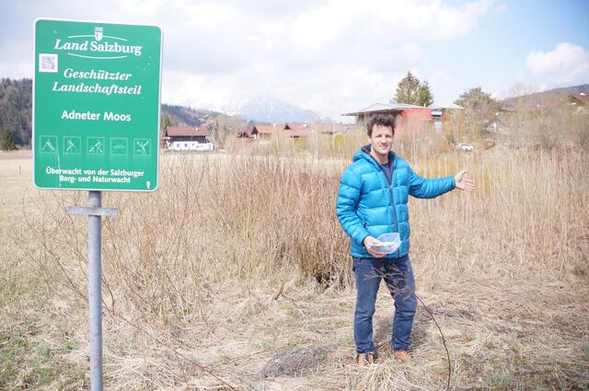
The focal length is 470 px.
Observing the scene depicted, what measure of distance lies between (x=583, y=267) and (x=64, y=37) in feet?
18.6

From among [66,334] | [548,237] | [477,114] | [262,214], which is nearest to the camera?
[66,334]

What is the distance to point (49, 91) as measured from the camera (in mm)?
1962

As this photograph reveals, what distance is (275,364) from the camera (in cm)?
316

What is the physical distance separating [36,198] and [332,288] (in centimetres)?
897

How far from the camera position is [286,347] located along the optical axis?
349cm

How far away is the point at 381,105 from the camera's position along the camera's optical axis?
12.1 meters

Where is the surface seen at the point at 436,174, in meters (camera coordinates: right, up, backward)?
(2.18, 0.32, -7.18)

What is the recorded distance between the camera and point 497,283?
507 centimetres

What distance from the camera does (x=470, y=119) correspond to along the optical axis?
10.2 metres

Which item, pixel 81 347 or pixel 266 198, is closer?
pixel 81 347

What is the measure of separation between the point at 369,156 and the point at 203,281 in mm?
2261

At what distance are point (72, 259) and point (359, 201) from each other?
394cm

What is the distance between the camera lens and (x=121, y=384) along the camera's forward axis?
2.91 meters

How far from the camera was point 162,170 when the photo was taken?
478cm

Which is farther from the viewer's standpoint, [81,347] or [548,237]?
[548,237]

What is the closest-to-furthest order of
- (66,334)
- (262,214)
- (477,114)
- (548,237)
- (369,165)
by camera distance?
(369,165)
(66,334)
(262,214)
(548,237)
(477,114)

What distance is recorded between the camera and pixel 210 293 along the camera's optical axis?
4363mm

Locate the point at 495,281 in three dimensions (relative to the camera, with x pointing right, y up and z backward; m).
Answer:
(2.23, -0.95, -5.20)

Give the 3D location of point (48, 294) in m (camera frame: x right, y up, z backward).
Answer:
(-2.36, -0.95, -4.48)

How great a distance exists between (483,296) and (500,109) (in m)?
11.3

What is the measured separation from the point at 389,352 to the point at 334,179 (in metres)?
2.19

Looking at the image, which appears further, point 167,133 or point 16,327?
point 167,133
